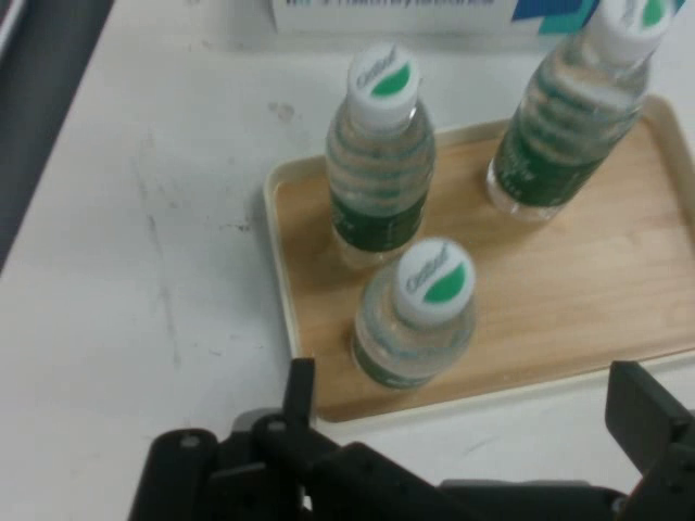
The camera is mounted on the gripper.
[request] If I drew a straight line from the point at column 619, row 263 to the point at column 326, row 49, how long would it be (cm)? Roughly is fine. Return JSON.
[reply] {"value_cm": 26}
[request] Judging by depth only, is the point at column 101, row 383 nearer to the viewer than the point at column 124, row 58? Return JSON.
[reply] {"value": true}
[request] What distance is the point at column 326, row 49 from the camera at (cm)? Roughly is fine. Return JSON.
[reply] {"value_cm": 50}
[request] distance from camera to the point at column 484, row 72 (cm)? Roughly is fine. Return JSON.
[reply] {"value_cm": 50}
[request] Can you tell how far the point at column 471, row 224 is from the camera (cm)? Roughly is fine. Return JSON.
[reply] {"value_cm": 46}
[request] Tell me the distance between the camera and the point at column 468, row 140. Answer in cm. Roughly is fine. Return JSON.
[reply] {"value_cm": 48}
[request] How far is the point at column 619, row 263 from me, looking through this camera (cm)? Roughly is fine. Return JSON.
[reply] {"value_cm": 45}
